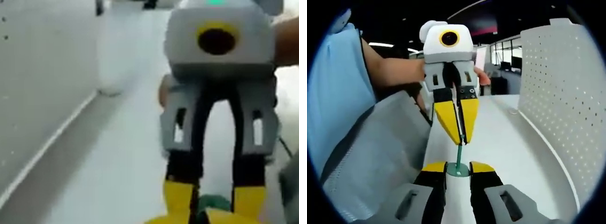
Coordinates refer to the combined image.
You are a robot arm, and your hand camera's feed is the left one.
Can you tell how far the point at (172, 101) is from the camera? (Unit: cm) About 17.8 cm.
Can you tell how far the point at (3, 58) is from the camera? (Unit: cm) About 29.1 cm.
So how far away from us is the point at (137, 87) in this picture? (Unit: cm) About 60.3 cm.
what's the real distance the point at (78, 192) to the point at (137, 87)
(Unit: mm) About 338 mm.
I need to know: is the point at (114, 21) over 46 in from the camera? Yes.
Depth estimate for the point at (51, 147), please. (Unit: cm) About 41.0 cm.
